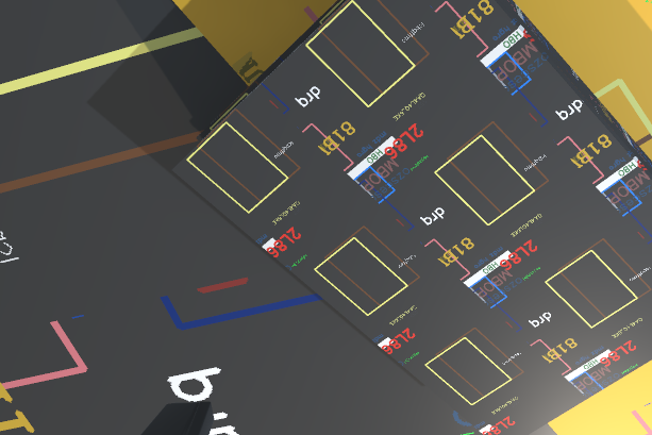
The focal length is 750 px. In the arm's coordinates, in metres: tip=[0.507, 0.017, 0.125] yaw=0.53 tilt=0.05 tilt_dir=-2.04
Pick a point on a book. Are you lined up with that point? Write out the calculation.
Book: pixel (464, 196)
Going straight down, the gripper lands at: (444, 160)
Offset right in the image: about 0.006 m
Offset up in the image: about -0.014 m
Image right, in the arm's axes = (cos(yaw), sin(yaw)) = (cos(0.53), sin(0.53)) = (0.863, 0.506)
Image up, in the arm's axes = (-sin(yaw), cos(yaw)) = (-0.506, 0.863)
Move = offset right * image right + offset up * image up = 0.006 * (0.863, 0.506) + (-0.014) * (-0.506, 0.863) = (0.012, -0.009) m
Goal = tip + move = (0.507, 0.017) + (0.012, -0.009) = (0.519, 0.008) m
Length of the move = sqrt(0.012^2 + (-0.009)^2) = 0.015 m
Lined up (within 0.02 m)? 0.015 < 0.02, so yes
